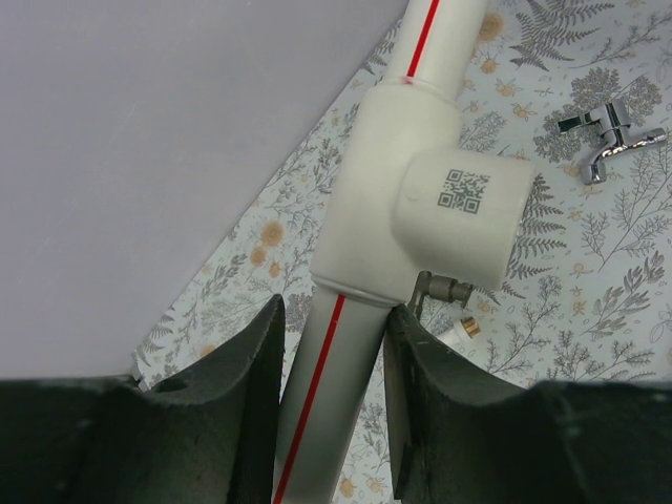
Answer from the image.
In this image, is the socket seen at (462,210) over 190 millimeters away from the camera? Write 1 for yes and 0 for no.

0

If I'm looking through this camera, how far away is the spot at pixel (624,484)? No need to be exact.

Around 29 millimeters.

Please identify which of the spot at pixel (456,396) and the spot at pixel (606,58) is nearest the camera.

The spot at pixel (456,396), I think.

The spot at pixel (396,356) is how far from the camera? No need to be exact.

108 millimeters.

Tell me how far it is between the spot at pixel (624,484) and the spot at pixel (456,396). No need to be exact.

Best guess: 36 millimeters.

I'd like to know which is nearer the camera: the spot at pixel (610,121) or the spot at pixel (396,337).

Looks like the spot at pixel (396,337).

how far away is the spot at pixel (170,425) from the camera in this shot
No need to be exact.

About 46 millimeters.

